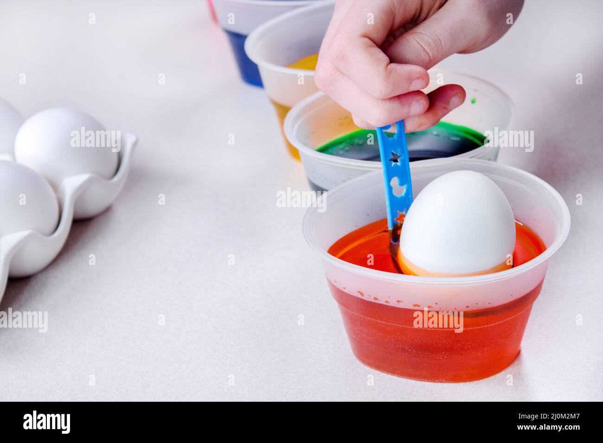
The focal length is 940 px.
The estimated depth of the surface at (x=558, y=272) from the camera is 42.7 cm.
Along the camera's viewing axis, the clear plastic cup at pixel (x=410, y=294) is 35.1 cm out.
Given the white egg at pixel (x=458, y=227) and the surface at (x=423, y=1), the farther one from the lens is the surface at (x=423, y=1).
The z-distance from the camera to the dye cup rim at pixel (x=441, y=280) is 33.9 cm.
From where the picture was taken, the surface at (x=358, y=371) is about 39.4 cm away.
